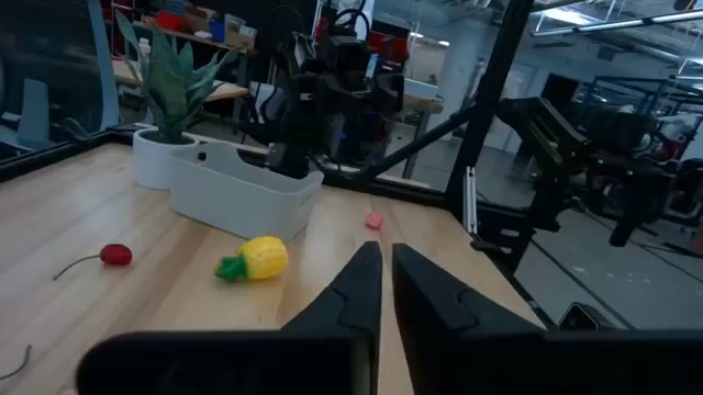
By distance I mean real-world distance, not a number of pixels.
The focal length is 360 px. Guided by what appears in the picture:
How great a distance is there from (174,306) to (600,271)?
12.548 ft

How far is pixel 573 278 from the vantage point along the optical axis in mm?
2971

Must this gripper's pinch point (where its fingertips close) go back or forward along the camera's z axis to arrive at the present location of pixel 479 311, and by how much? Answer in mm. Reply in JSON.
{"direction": "back", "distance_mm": 45}

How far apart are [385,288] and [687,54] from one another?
590.9 centimetres

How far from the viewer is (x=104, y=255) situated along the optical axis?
0.36m

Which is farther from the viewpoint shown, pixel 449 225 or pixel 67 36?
pixel 67 36

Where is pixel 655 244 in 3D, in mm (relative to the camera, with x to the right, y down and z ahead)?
(3776, 538, 4412)

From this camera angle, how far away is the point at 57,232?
397 mm

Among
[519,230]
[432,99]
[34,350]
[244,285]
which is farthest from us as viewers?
[432,99]

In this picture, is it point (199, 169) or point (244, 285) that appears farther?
point (199, 169)

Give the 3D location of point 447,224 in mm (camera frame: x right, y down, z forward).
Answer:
(189, 47, 723)

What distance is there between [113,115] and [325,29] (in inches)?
52.07

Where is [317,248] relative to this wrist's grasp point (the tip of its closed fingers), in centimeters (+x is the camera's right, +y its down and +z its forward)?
(-6.2, 4.8, 39.7)

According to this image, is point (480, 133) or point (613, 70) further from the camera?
point (613, 70)

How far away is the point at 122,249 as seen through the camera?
0.37m

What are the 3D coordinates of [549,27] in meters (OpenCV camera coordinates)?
(2.464, -2.189, 4.439)

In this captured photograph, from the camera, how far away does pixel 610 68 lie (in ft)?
14.84

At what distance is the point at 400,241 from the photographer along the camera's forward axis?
0.59m

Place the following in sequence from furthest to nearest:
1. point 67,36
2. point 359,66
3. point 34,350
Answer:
point 67,36
point 359,66
point 34,350

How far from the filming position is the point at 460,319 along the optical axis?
0.06 m

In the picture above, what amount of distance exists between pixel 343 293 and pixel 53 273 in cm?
39.2

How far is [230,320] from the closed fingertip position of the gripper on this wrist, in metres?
0.28

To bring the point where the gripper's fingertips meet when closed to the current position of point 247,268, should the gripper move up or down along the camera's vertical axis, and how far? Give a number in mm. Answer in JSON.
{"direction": "down", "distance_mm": 54}

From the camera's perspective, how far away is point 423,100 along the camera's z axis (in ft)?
7.99

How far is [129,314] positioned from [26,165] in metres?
0.38

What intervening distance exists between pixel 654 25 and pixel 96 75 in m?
5.69

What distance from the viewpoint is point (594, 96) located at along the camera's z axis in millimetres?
4645
